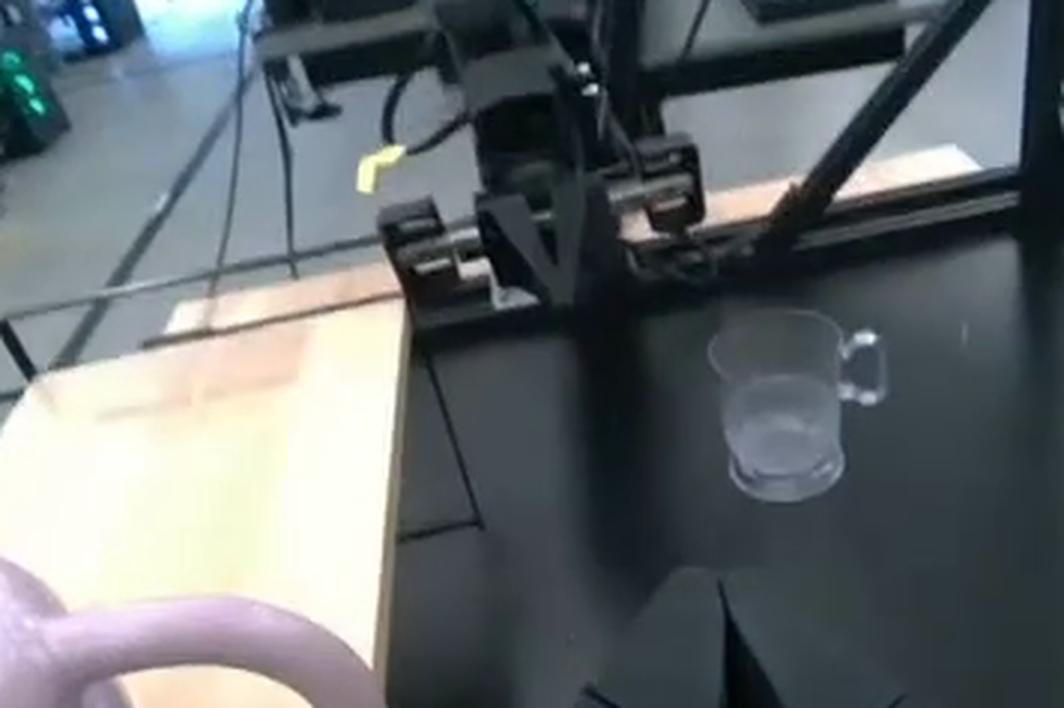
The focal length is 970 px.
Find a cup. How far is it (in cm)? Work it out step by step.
Position in the image: (784, 354)
Opposite edges: (789, 311), (820, 490)
Size in the image = √((820 - 789)² + (490 - 311)²) = 182 px
True size ≈ 10.4 cm
Distance from the camera = focal length · true size / size in the image = 970 · 10.4 / 182 = 55.4 cm
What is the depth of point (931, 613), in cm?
47.6
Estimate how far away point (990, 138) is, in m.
2.418
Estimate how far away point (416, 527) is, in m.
0.596
